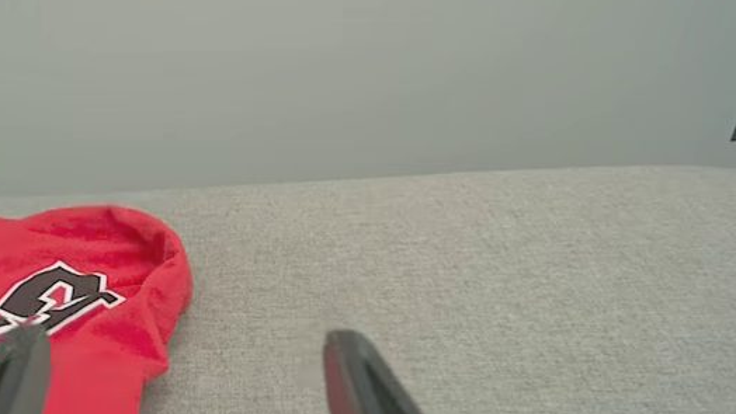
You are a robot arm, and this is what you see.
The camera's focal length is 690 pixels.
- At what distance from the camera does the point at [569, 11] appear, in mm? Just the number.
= 628
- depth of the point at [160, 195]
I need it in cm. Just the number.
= 41.3
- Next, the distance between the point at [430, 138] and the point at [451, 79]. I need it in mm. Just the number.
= 55
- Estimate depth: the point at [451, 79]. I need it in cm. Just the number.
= 64.0
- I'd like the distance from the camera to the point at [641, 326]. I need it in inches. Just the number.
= 12.5
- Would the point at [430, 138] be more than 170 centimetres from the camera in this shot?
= nope
